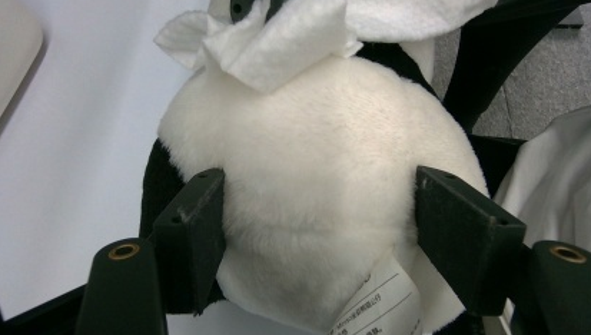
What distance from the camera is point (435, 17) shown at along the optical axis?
0.133 metres

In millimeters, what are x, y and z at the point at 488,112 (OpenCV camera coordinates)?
(602, -172, 963)

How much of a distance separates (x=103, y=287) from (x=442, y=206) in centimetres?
7.8

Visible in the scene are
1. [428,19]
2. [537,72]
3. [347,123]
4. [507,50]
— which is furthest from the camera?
[537,72]

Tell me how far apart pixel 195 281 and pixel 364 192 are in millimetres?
50

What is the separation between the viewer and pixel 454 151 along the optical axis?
0.100m

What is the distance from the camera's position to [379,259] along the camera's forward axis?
0.293ft

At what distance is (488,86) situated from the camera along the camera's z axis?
381 millimetres

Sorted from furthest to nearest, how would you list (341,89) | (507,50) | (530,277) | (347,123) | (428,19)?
(507,50) > (428,19) > (341,89) > (347,123) > (530,277)

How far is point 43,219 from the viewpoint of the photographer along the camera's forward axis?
0.732 ft

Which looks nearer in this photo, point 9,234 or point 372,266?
point 372,266

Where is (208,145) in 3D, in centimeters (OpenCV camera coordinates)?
(-3.3, -0.8, 11.7)

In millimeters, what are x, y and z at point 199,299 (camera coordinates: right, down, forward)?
(-23, 32, 74)

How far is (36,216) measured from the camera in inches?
8.81

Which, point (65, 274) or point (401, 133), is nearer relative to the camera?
point (401, 133)

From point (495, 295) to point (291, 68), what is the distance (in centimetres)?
8.9

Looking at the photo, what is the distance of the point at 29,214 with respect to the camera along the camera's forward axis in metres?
0.225

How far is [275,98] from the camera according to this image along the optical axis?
0.370 ft

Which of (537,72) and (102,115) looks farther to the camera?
(537,72)

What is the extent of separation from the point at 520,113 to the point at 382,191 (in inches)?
43.75

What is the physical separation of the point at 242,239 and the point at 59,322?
0.148ft

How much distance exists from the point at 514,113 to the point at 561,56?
28.4cm

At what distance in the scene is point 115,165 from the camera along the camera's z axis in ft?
0.772
